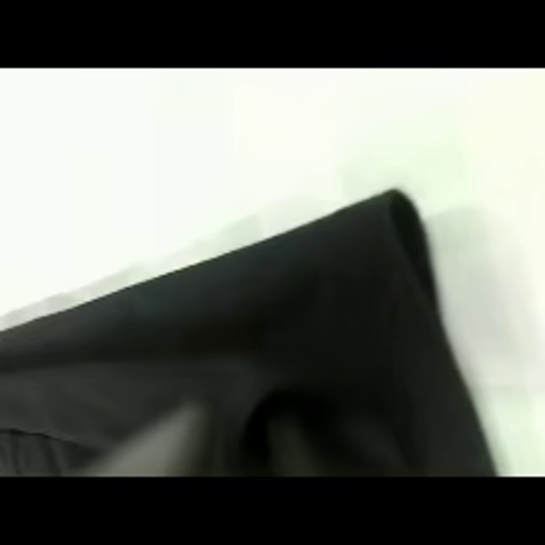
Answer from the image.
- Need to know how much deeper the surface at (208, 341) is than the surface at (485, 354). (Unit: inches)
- 2.4 inches.
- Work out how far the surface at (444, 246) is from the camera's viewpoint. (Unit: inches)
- Around 6.4 inches.
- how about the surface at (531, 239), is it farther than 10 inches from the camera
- No.
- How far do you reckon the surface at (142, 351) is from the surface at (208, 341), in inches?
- Somewhere around 1.5 inches.
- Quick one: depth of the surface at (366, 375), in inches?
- I'd estimate 7.4 inches.
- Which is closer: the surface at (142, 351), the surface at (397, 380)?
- That's the surface at (397, 380).
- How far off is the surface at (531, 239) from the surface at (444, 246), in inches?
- Close to 0.9 inches.
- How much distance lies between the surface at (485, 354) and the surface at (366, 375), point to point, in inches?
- Looks like 1.6 inches.
